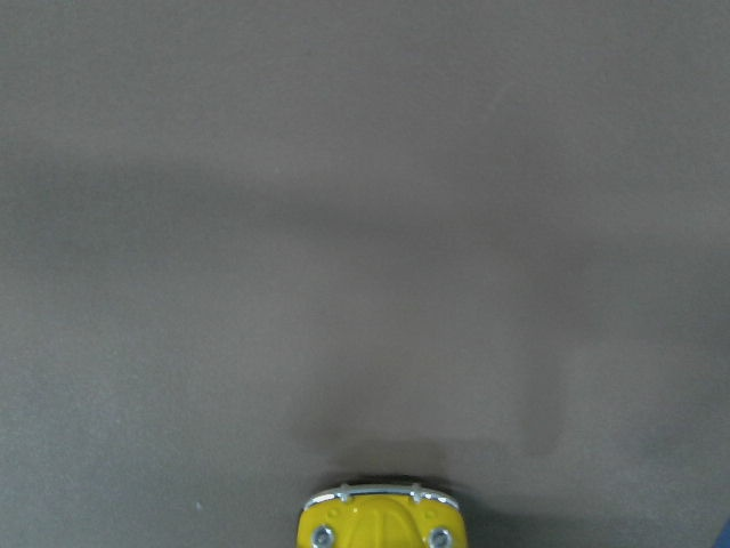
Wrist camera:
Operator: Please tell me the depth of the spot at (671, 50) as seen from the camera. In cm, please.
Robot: 10.8 cm
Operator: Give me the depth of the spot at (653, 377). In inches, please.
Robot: 5.6 in
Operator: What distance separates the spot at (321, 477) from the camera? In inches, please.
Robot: 6.5 in
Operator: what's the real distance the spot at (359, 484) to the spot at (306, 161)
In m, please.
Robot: 0.094 m
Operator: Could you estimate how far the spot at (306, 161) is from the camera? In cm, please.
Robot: 12.3 cm
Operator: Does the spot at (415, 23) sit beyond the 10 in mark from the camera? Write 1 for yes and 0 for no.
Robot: 0
